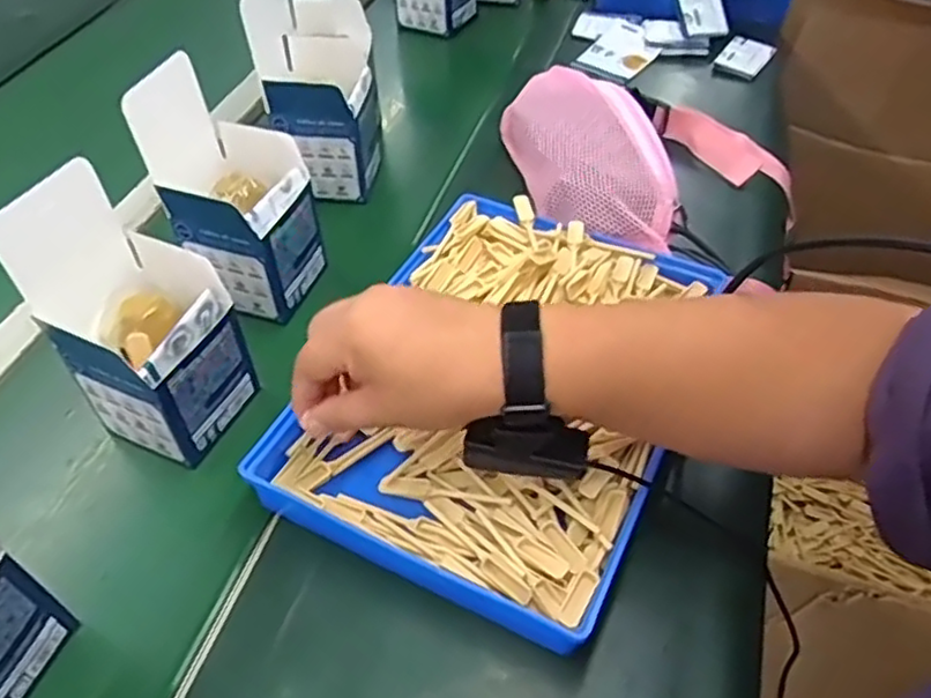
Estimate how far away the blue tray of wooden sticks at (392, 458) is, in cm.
52.0
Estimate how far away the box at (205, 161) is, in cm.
57.1
